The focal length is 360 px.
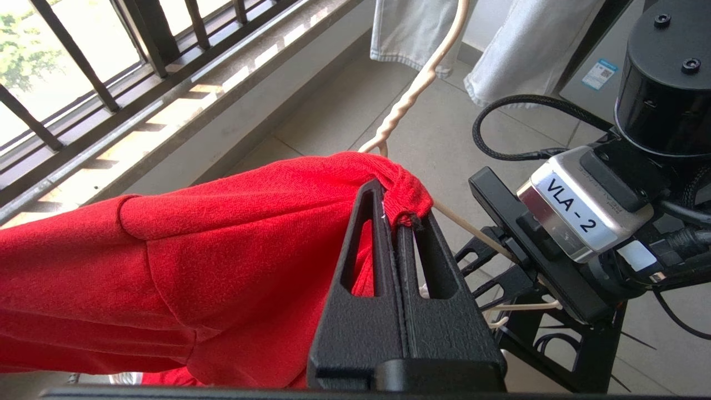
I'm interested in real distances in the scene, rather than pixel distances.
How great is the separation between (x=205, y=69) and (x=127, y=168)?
321mm

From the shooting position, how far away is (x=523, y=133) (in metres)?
1.310

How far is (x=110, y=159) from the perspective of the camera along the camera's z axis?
771 mm

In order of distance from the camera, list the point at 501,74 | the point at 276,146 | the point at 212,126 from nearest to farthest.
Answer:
1. the point at 501,74
2. the point at 212,126
3. the point at 276,146

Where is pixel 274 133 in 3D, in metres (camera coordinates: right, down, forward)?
(-0.272, -0.238, 1.202)

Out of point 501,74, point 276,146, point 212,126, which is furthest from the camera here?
point 276,146

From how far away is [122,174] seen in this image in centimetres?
76.0

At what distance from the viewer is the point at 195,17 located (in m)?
0.807

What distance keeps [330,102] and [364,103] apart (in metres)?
0.123

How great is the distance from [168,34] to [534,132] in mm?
1198

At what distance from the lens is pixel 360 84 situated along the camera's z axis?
53.17 inches

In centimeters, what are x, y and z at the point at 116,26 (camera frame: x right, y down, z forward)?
(-51.7, -38.6, 77.5)

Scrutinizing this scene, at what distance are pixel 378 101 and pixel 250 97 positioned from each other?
49.5 centimetres

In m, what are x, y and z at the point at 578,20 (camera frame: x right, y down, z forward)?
(0.364, -0.300, 0.582)

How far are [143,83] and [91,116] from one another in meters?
0.130

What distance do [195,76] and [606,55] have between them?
49.57 inches

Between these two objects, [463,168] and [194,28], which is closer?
[194,28]

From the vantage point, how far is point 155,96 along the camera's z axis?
2.703 feet

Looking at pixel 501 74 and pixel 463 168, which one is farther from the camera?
pixel 463 168

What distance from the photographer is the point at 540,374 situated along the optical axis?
1.472 feet

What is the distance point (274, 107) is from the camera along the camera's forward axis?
3.736 ft

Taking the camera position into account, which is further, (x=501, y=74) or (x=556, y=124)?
(x=556, y=124)

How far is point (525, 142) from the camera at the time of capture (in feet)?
4.229
